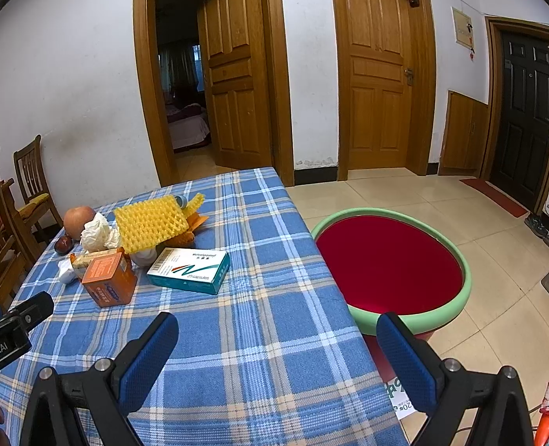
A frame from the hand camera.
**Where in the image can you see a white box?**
<189, 270>

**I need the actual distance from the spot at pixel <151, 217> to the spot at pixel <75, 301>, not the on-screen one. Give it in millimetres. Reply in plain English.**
Estimated: 171 mm.

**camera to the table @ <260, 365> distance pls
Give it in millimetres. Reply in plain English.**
I'd estimate 169 mm.

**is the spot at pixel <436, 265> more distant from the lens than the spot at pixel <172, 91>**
No

